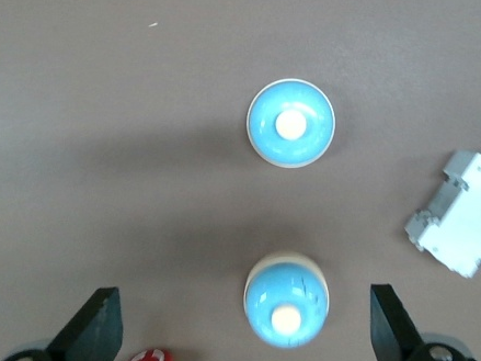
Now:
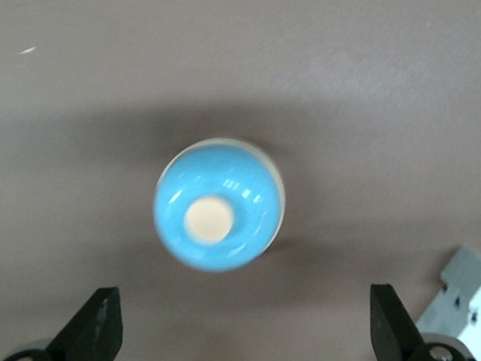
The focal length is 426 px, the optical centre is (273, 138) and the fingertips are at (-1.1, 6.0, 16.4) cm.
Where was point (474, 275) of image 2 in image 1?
[466, 161]
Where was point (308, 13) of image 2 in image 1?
out of view
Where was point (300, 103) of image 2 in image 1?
[341, 54]
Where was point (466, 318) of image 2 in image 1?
[460, 188]
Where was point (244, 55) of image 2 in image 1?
[302, 22]
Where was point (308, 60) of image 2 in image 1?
[347, 24]
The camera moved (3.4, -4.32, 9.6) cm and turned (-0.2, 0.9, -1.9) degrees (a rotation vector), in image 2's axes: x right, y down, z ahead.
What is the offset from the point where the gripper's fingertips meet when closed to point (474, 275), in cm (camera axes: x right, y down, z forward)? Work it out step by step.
Match in image 1: (466, 161)
Lens distortion: small
Without the rotation = (466, 161) rotated by (0.2, -0.9, 1.9) degrees = (457, 166)
Shift in y = 166 - 275 = -109 px
Pixels from centre = 166 - 138 = 28 px
Depth = (focal length * move down - pixels from centre * move ahead) / shift = (426 * (-4.32) - 28 * 9.6) / (-109) = (-1840.32 - 268.8) / (-109) = -2109.12 / (-109) = 19.3 cm
Right of the camera ~ 9.3 cm
Down from the camera ~ 6.3 cm
Offset = (right, down, depth) - fingertips = (9.3, 6.3, 19.3) - (-1.1, 6.0, 16.4) = (10.4, 0.3, 2.9) cm
Between the fingers? no
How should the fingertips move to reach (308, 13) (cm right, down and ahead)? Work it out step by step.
Match in image 1: out of view, so can't triangulate
Depth ~ 20.9 cm
Right of the camera = (x - centre x) * depth / focal length = (308 - 273) * 20.9 / 426 = 1.7 cm
Down from the camera = (y - centre y) * depth / focal length = (13 - 138) * 20.9 / 426 = -6.1 cm
Offset = (right, down, depth) - fingertips = (1.7, -6.1, 20.9) - (-1.1, 6.0, 16.4) = (2.8, -12.1, 4.5) cm
Between the fingers? no
